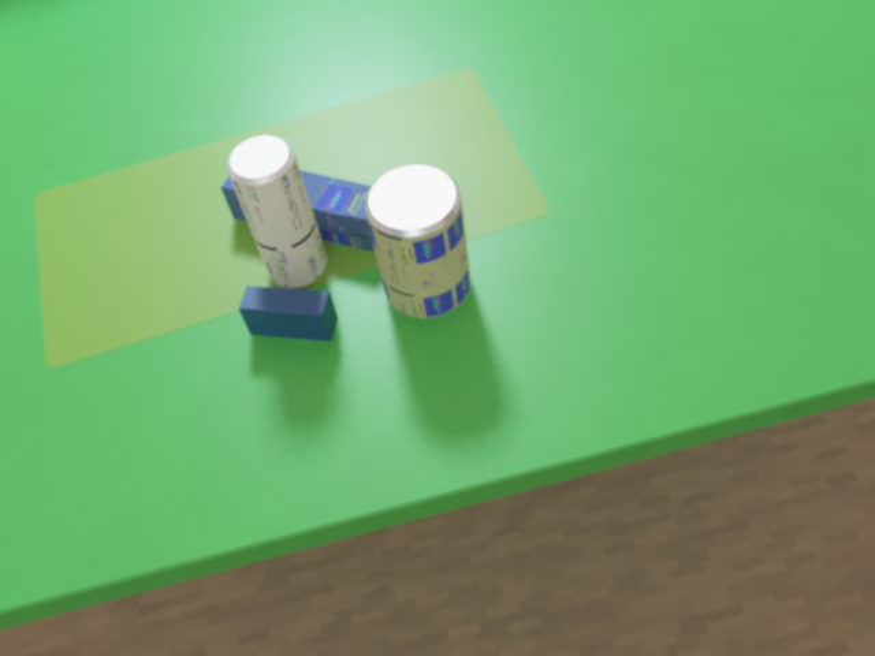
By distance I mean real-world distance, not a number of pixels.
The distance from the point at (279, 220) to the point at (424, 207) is 12.1 cm.
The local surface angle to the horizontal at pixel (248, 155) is 0°.
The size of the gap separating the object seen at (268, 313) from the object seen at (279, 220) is 2.5 cm.
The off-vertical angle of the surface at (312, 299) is 90°.
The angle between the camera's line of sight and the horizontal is 54°.
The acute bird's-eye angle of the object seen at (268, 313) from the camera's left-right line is 9°.
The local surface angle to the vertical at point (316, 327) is 0°.
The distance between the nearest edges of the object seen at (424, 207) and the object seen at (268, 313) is 4.4 cm.
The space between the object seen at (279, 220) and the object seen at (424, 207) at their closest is 5.6 cm.
